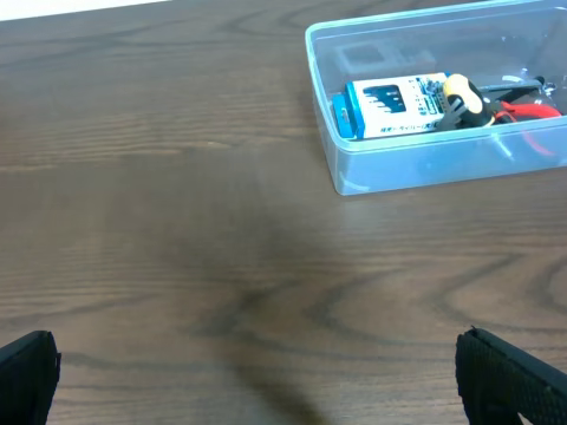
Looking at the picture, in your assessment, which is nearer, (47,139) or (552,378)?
(552,378)

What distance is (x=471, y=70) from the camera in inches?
20.23

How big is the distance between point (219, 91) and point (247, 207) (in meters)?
0.196

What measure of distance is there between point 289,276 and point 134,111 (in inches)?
12.54

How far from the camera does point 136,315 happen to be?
1.200ft

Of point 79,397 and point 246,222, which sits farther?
point 246,222

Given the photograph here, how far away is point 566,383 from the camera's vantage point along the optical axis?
2.62 inches

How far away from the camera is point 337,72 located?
0.493 meters

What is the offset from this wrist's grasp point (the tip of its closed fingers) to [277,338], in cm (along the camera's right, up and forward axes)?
(-0.1, -8.1, 25.6)

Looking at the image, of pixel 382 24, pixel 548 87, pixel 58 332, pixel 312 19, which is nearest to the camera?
pixel 58 332

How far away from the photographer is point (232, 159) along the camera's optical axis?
461mm

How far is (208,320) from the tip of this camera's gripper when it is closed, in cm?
28.3

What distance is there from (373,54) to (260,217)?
24.9 centimetres

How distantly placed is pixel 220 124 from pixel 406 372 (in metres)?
0.352

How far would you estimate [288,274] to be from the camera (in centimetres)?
38.4

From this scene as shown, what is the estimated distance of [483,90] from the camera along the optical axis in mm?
471

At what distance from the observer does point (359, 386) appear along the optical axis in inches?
12.94

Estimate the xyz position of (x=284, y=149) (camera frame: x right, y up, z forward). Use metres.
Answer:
(0.000, 0.077, 0.467)

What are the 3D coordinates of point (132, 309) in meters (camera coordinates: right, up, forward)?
(-0.148, -0.096, 0.370)

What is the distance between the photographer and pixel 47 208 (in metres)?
0.435

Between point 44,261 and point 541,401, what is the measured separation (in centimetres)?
44.9

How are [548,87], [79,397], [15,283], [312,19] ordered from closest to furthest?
[79,397]
[15,283]
[548,87]
[312,19]

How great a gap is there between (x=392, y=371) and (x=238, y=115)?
1.143 ft

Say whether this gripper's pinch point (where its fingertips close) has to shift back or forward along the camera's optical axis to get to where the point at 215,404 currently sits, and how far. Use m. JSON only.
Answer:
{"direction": "forward", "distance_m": 0.229}

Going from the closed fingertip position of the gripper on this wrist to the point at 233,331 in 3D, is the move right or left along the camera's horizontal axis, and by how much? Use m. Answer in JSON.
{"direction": "left", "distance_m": 0.042}

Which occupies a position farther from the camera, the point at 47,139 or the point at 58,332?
the point at 47,139

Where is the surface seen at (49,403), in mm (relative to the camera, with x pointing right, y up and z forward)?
(-51, -41, 80)
